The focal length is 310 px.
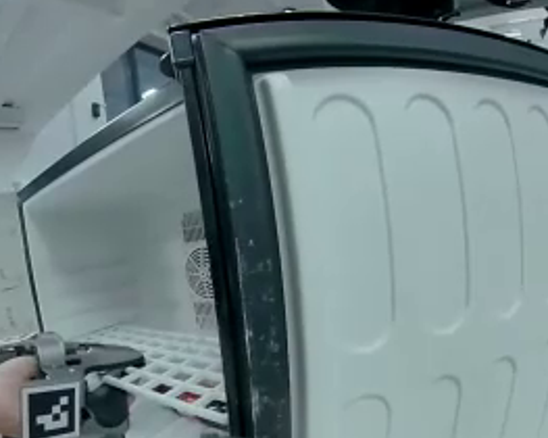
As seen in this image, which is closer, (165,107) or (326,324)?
(326,324)

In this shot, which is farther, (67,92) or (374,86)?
(67,92)

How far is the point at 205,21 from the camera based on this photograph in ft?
0.546

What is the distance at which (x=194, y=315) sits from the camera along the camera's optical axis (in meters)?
0.490

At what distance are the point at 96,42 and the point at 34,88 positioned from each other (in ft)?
3.184

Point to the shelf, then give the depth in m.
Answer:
(163, 363), 0.318 m

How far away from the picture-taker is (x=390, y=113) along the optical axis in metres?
0.194

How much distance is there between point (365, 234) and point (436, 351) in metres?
0.093

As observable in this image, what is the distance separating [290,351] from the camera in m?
0.160

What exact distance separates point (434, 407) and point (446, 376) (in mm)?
23

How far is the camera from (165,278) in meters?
0.514

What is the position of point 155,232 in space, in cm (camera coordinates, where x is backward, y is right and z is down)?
(-52.3, -20.1, 1.9)

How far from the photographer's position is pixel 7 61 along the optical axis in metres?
1.851

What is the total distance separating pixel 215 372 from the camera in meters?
0.300

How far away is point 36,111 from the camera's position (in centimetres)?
250.4

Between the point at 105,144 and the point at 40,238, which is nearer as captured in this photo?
the point at 105,144

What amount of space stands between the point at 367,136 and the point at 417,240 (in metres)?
0.066

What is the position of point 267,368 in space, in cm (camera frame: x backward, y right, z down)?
(-15.7, 0.0, 7.7)
